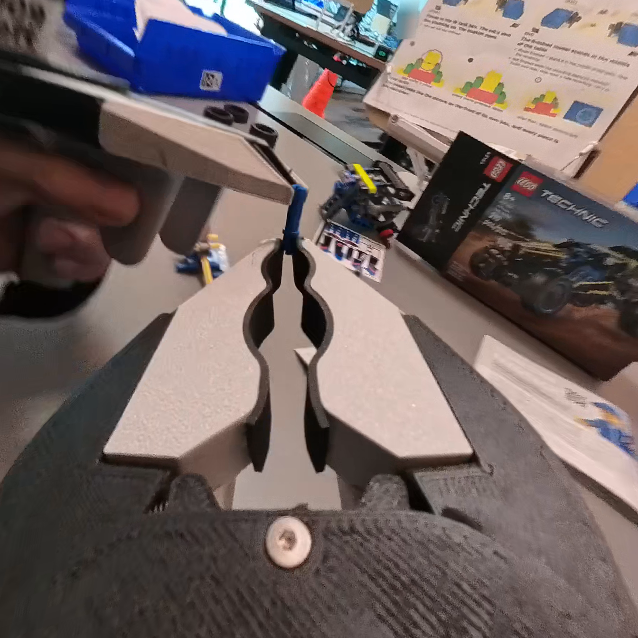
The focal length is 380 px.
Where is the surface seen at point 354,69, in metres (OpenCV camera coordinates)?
(0.173, -1.261, 1.805)

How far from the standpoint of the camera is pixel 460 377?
83 millimetres

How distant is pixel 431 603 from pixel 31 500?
2.24 inches

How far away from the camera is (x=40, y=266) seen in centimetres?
16.5

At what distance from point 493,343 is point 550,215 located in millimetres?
133

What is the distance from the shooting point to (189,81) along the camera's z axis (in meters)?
0.55

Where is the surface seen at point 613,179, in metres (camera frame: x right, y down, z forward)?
(0.321, -0.157, 0.434)

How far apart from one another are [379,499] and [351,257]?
1.176 feet

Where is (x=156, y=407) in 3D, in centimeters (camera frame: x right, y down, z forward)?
(-3.1, 1.6, 7.2)

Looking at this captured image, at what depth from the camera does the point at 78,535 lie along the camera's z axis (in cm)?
5.5

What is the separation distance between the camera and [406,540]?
0.179 ft

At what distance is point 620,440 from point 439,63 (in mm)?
472

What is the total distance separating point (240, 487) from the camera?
0.20 metres

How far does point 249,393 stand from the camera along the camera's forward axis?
7.6cm

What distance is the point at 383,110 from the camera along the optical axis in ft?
1.70

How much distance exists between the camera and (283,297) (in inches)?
12.38
